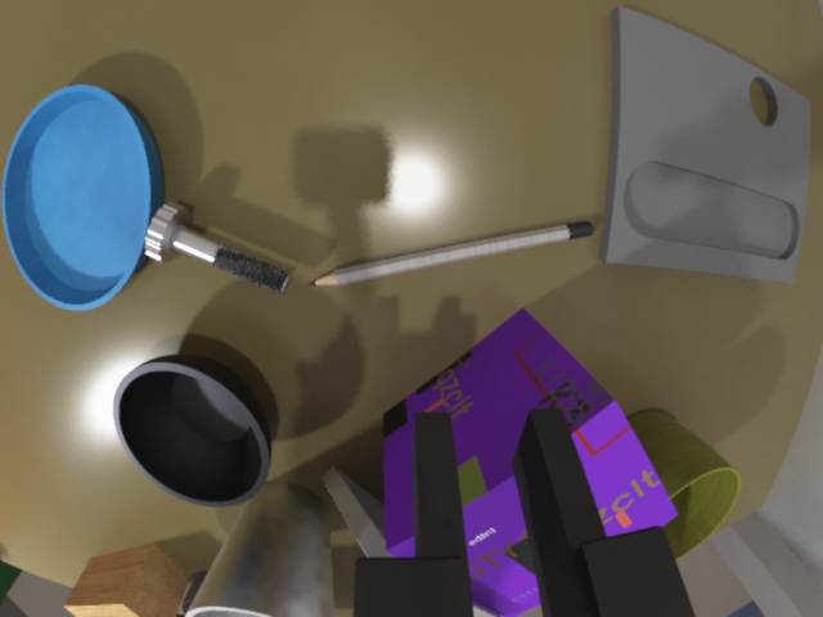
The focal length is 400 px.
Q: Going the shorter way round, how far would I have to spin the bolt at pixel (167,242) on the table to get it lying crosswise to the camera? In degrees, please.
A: 25 deg
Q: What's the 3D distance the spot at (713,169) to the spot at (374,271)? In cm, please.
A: 20.0 centimetres
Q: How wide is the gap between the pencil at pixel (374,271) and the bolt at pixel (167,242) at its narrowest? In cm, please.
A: 1.0 centimetres
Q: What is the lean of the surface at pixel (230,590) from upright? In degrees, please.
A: 7 deg
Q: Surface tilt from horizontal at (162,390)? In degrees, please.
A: 55 deg
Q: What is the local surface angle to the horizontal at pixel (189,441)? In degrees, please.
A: 55 deg
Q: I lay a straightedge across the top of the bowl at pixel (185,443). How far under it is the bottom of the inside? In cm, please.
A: 3.6 centimetres
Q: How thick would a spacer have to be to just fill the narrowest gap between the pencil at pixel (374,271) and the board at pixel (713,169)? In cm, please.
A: 0.8 centimetres
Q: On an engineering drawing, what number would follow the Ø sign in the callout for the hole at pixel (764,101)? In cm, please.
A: 3.3 centimetres
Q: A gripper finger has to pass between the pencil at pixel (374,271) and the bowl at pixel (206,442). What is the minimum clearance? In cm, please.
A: 5.7 centimetres
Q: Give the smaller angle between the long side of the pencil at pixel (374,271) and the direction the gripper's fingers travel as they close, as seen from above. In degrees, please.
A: 12 deg
